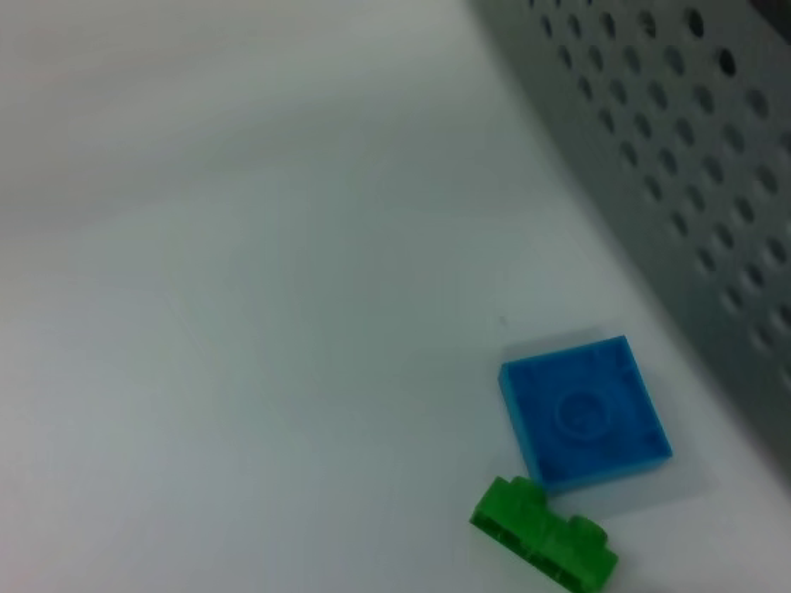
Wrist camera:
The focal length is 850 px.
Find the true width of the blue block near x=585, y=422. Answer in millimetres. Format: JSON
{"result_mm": 34}
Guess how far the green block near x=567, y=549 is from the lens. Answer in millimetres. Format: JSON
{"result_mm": 190}
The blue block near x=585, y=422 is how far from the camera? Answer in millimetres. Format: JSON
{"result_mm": 209}
